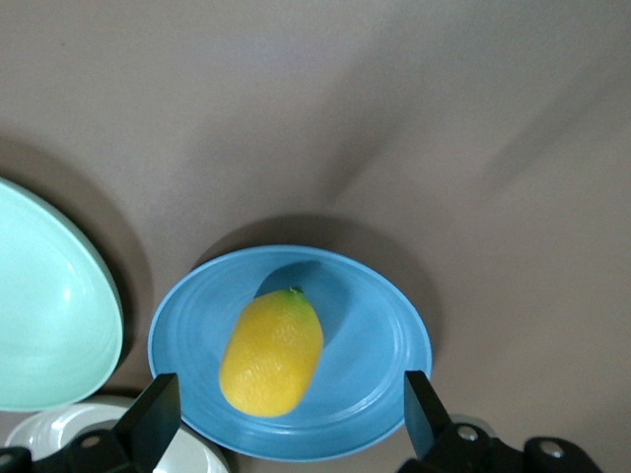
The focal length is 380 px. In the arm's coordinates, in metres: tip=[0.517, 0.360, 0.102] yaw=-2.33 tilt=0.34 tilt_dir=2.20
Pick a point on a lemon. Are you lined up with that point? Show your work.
Lemon: at (272, 352)
Going straight down, the gripper lands at: (308, 270)
Gap right in the picture ≈ -0.018 m
Gap up in the picture ≈ -0.028 m
Picture right, in the arm's axes = (cos(yaw), sin(yaw)) = (cos(-2.33), sin(-2.33)) = (-0.688, -0.725)
Picture up, in the arm's axes = (-sin(yaw), cos(yaw)) = (0.725, -0.688)
Move = gap right × picture right + gap up × picture up = -0.018 × (-0.688, -0.725) + (-0.028) × (0.725, -0.688) = (-0.008, 0.032) m
New position = tip + move = (0.517, 0.360) + (-0.008, 0.032) = (0.509, 0.392) m
Distance to move = √((-0.008)² + 0.032²) = 0.033 m
Lined up (within 0.02 m)? 0.033 ≥ 0.02, so no
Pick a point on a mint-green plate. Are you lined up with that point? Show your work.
Mint-green plate: at (60, 303)
Going straight down, the gripper lands at: (308, 270)
Gap right in the picture ≈ -0.174 m
Gap up in the picture ≈ -0.029 m
Picture right, in the arm's axes = (cos(yaw), sin(yaw)) = (cos(-2.33), sin(-2.33)) = (-0.688, -0.725)
Picture up, in the arm's axes = (-sin(yaw), cos(yaw)) = (0.725, -0.688)
Move = gap right × picture right + gap up × picture up = -0.174 × (-0.688, -0.725) + (-0.029) × (0.725, -0.688) = (0.099, 0.146) m
New position = tip + move = (0.517, 0.360) + (0.099, 0.146) = (0.616, 0.506) m
Distance to move = √(0.099² + 0.146²) = 0.176 m
Lined up (within 0.02 m)? 0.176 ≥ 0.02, so no
